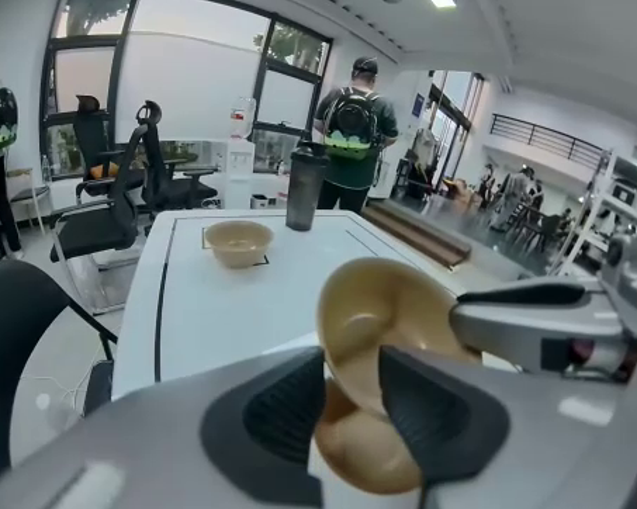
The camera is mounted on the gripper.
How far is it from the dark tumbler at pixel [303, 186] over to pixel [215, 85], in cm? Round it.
273 centimetres

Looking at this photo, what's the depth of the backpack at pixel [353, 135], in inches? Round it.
48 inches

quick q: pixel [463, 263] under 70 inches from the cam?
No

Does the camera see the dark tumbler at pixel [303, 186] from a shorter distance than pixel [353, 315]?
No

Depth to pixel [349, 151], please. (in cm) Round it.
128 centimetres

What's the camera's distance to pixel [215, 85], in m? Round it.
2.04 metres

